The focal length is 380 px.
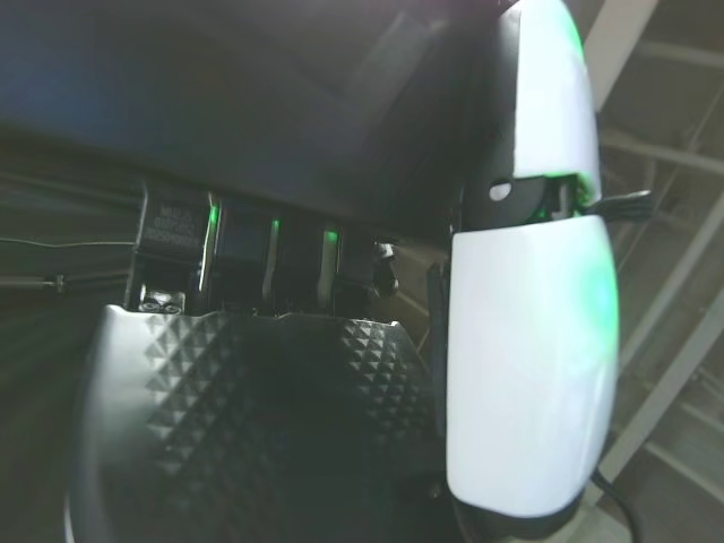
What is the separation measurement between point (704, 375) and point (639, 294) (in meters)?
0.519

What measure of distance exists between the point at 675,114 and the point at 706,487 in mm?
1988

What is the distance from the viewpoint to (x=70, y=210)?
605 mm

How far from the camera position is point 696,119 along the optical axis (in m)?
1.687

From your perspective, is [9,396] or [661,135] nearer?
[9,396]

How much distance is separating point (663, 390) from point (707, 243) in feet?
2.803

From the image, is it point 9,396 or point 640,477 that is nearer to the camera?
point 9,396

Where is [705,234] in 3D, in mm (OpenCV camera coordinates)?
(1452, -279, 1603)

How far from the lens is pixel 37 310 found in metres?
0.481

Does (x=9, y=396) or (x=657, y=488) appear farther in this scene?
(x=657, y=488)

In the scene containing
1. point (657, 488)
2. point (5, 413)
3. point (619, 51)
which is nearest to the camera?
point (5, 413)

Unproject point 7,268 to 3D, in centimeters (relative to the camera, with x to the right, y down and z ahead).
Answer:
(-47.2, -3.8, 46.9)

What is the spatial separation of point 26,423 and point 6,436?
0.079 ft

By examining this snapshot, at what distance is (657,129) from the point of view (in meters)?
1.801

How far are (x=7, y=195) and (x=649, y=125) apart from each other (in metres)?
2.402

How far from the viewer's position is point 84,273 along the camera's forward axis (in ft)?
1.783

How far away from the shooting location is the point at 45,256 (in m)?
0.517

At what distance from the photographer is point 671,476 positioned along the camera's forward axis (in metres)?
2.124

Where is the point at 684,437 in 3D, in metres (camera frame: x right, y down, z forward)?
(1.743, 0.777, 2.048)

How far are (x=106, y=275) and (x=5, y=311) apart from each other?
0.463 ft

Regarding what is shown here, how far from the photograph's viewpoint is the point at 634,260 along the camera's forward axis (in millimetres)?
2075

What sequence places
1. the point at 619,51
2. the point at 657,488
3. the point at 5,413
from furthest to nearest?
the point at 657,488 > the point at 619,51 > the point at 5,413

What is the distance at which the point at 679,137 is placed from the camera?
175.7 centimetres
